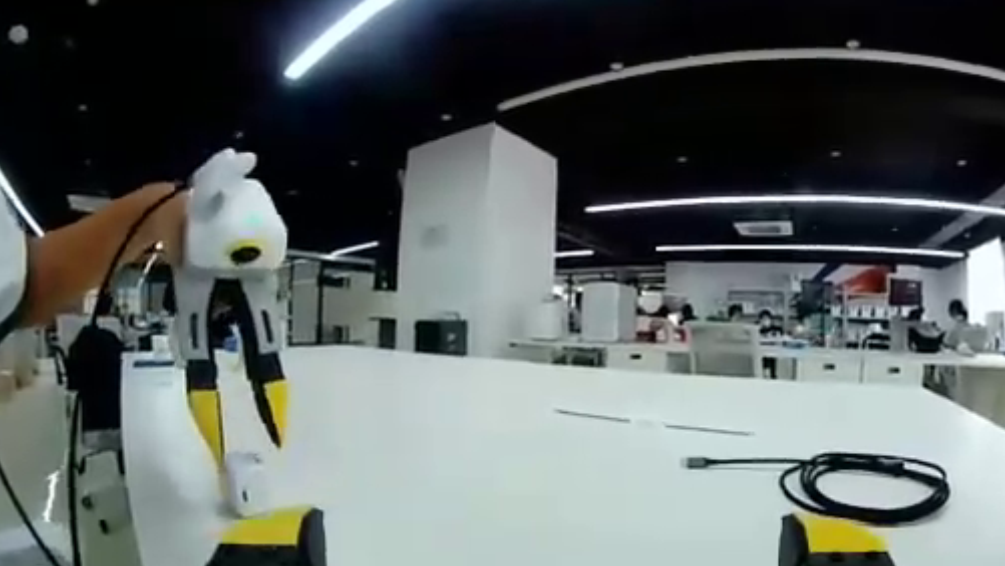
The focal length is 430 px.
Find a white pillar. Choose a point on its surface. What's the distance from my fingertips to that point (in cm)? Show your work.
Where the fingertips would meet: pixel (585, 509), depth ≈ 12.8 cm
White pillar: pixel (476, 227), depth ≈ 340.7 cm
Forward = object depth - fingertip depth = 340.7 - 12.8 = 327.9 cm
Right of the fingertips ≈ -62.3 cm
Down from the fingertips ≈ -95.3 cm
Distance = √(forward² + right² + down²) = √(327.9² + (-62.3)² + (-95.3)²) = 347.1 cm
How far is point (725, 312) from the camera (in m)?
5.554
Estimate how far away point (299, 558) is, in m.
0.078
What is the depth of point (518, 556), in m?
0.231
